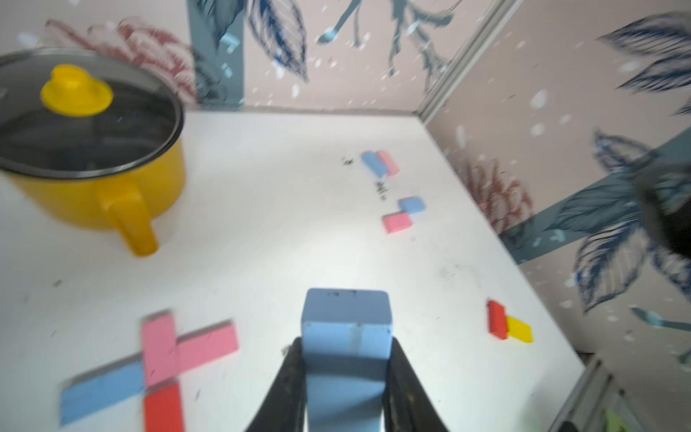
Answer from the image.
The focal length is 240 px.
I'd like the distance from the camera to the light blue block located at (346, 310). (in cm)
about 7.8cm
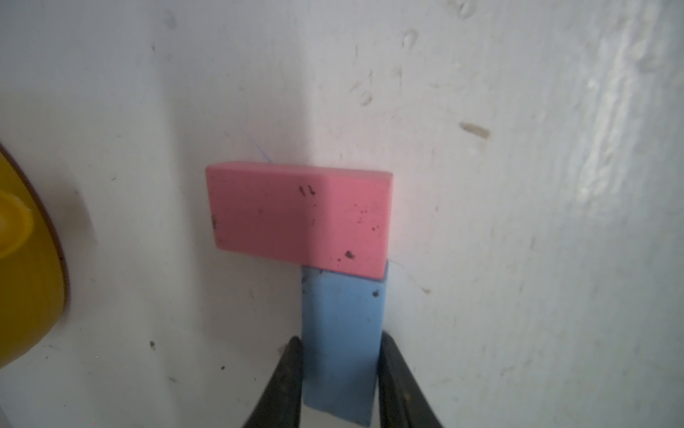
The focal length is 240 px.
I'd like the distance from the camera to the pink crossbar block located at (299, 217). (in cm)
about 7.3cm
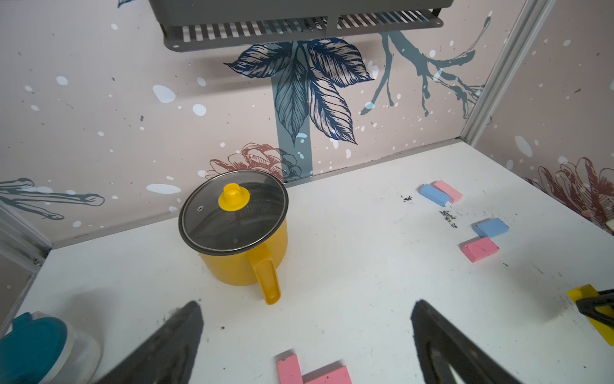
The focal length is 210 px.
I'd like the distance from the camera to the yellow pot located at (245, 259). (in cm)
about 30.9cm
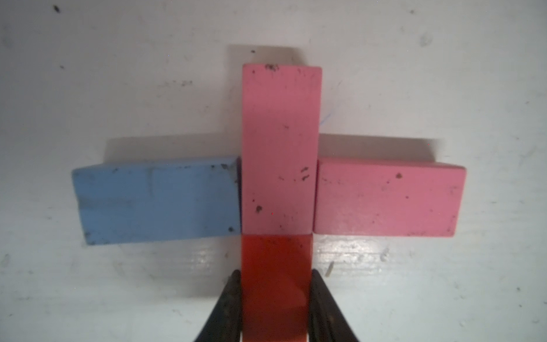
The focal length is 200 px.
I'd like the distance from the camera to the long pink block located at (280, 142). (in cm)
about 7.0cm
